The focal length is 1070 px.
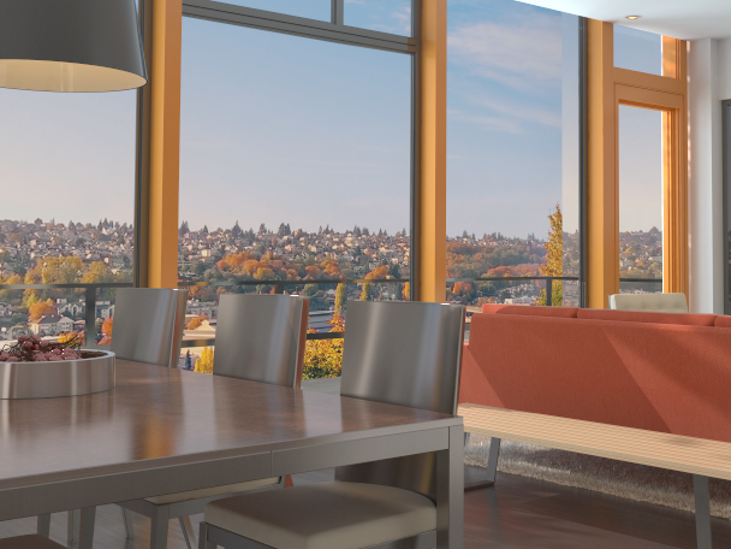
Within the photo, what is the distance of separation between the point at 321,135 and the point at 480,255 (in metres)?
1.77

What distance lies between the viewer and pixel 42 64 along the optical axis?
3350mm

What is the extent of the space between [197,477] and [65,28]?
136 cm

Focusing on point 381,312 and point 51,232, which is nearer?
point 381,312

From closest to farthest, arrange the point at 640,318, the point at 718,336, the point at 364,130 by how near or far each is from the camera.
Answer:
1. the point at 718,336
2. the point at 640,318
3. the point at 364,130

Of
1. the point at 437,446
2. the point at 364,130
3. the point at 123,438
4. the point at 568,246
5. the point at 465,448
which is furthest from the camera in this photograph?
the point at 568,246

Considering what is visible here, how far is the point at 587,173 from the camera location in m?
9.21

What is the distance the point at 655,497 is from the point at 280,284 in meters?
3.28

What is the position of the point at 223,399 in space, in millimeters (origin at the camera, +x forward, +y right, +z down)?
(2906, -377, 329)

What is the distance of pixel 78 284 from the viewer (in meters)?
6.42

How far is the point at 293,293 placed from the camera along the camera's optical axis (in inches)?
290

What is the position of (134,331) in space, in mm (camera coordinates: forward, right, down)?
(4175, -882, 215)

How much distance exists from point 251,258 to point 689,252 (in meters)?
4.78

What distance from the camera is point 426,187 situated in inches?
314

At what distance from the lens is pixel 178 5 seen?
6550 millimetres

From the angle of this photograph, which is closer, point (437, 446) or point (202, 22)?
point (437, 446)

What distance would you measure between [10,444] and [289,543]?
649 mm

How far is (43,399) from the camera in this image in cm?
292

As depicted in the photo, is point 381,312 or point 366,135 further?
point 366,135

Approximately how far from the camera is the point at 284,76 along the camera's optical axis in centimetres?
727

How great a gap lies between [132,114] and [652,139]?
202 inches

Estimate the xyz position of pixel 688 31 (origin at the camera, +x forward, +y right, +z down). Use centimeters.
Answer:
(944, 294, -221)

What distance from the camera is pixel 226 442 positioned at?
7.35 ft
